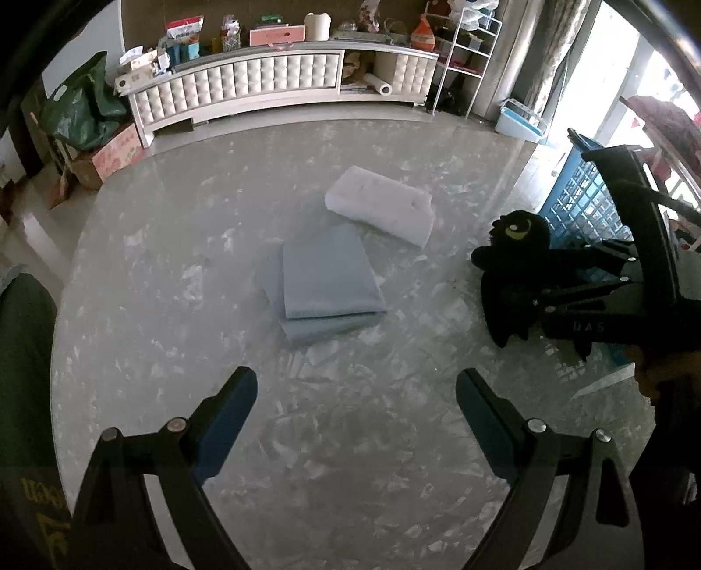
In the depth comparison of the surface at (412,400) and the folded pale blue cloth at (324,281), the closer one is the surface at (412,400).
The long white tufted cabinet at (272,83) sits one hundred three centimetres from the camera.
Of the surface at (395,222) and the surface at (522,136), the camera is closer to the surface at (395,222).
